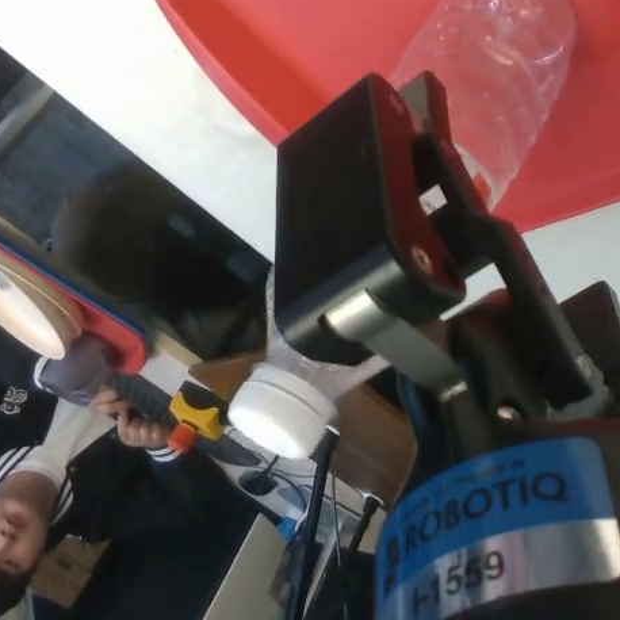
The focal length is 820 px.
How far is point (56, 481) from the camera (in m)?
1.781
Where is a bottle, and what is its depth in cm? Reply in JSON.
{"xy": [506, 64], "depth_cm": 33.0}
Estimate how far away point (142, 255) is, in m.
1.805
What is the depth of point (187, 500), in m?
1.743
